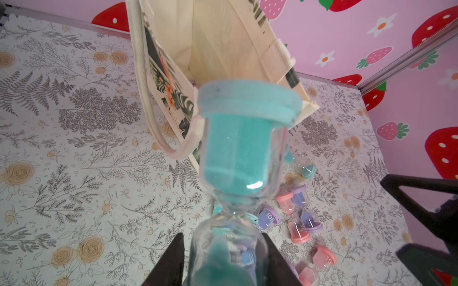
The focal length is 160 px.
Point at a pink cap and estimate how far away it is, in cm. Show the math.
Pixel: (280, 198)
Edges: (275, 199), (293, 194)
Size in pixels = √((293 - 275)² + (199 - 194)²) = 19 px
True size ≈ 4.2 cm
Depth = focal length · true size / size in pixels = 160 · 4.2 / 19 = 35.4 cm
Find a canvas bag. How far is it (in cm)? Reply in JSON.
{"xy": [199, 42], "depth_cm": 33.5}
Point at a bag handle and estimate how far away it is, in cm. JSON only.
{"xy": [134, 12], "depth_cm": 18.8}
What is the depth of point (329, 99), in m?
0.573
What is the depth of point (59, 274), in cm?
26.1
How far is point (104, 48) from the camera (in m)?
0.404
